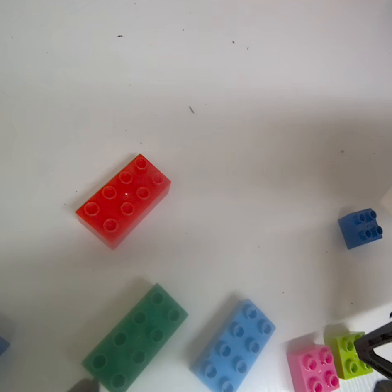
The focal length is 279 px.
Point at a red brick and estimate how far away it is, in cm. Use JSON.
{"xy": [125, 199], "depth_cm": 20.2}
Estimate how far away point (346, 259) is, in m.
0.282
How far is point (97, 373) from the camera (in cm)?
16.8
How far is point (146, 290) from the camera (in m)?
0.209
